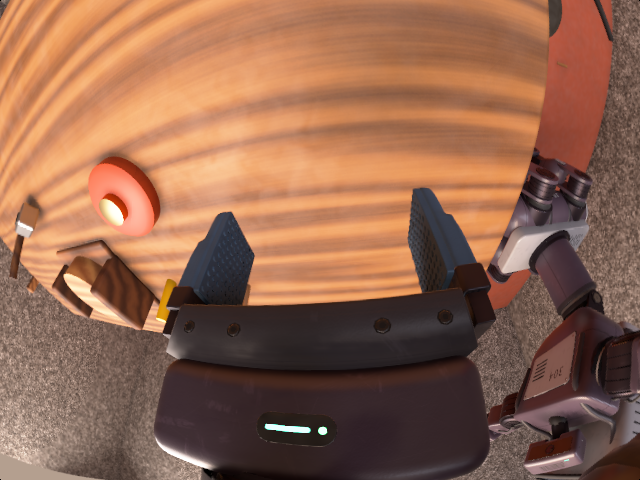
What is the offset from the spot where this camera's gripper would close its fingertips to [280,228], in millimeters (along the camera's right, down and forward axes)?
(-49, -6, 154)

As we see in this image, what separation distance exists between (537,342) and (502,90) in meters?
2.57

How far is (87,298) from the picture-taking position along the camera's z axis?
363mm

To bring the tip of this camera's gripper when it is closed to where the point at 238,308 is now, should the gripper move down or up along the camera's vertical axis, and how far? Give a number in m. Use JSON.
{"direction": "down", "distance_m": 0.030}

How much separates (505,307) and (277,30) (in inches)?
120.17

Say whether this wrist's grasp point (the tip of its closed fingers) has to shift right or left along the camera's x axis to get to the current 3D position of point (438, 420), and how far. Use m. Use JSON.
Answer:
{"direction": "right", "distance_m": 0.024}

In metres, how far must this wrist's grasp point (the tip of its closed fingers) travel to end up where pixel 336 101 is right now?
0.12

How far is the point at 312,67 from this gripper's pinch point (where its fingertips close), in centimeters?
13.4

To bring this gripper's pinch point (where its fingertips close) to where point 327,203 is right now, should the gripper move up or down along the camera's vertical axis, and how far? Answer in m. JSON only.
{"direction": "up", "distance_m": 0.032}

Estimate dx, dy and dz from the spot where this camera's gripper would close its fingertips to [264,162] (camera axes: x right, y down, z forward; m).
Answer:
(-0.056, -0.068, 0.092)

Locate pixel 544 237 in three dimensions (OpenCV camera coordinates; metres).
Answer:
(0.708, -0.008, 0.525)

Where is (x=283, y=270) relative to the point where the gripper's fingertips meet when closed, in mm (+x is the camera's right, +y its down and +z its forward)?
(-55, 52, 213)

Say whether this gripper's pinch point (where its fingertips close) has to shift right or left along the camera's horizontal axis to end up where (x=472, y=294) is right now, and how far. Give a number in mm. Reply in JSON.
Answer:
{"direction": "right", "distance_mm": 48}

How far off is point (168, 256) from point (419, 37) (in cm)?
42.3

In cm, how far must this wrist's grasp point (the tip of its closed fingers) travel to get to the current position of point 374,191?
13.3

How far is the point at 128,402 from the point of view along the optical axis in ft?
6.09

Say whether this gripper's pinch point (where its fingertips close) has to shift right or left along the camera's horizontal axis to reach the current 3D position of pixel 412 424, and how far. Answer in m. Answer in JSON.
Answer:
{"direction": "right", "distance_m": 0.018}

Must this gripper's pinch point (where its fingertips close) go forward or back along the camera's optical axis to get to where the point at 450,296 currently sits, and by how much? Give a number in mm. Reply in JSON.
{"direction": "back", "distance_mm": 70}

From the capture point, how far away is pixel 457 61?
14.1cm

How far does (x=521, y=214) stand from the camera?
547mm
